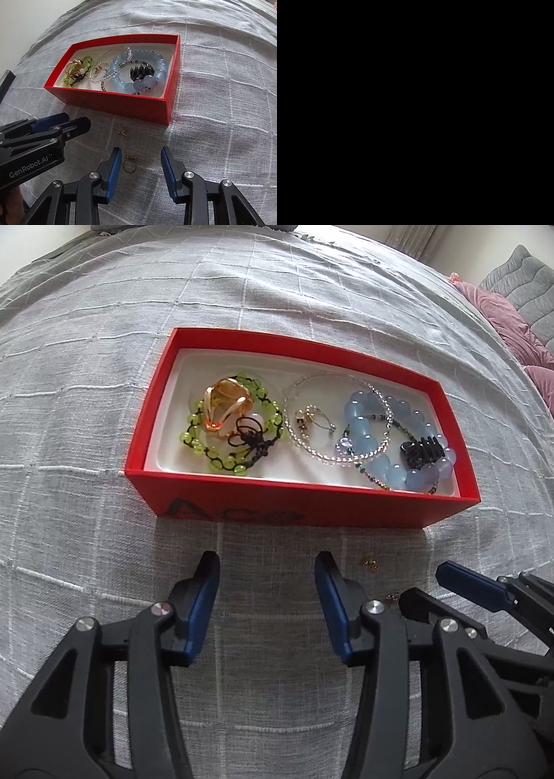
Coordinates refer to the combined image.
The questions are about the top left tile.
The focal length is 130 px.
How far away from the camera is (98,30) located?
297 mm

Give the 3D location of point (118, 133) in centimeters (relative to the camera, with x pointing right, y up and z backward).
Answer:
(-2.5, -2.6, -15.5)

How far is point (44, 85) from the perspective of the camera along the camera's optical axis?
0.510 ft

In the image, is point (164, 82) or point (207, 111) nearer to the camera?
point (164, 82)

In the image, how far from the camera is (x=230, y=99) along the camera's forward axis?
0.140 metres

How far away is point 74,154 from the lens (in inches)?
6.24

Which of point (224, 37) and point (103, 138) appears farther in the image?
point (224, 37)

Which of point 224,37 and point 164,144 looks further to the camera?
point 224,37

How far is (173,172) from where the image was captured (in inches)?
3.10

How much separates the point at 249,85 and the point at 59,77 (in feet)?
0.957

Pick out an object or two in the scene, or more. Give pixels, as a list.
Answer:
- gold hoop earring (129, 164)

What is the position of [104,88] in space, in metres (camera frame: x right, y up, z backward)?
(-0.036, 0.025, -0.132)

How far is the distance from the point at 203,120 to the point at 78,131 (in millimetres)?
138

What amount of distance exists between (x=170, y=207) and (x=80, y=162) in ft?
0.407

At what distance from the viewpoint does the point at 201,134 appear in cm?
13.1

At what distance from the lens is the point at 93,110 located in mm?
180

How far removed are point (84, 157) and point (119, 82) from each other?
0.106m

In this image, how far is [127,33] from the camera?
25.0 cm
